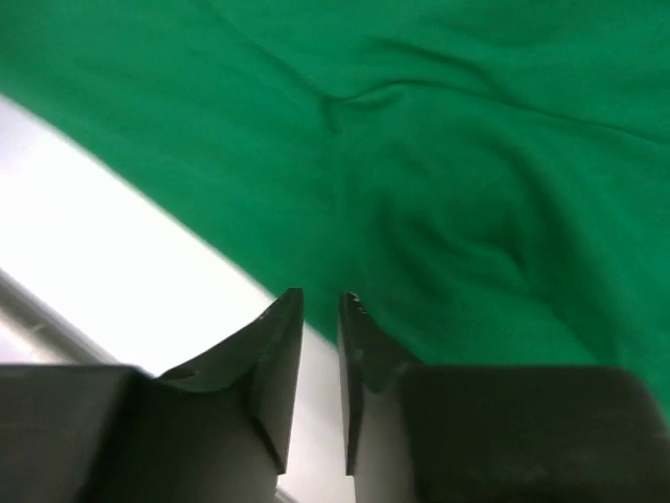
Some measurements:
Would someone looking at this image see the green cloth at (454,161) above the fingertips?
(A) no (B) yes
B
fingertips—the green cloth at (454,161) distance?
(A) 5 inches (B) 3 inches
B
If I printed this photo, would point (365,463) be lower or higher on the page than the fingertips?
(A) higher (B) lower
B
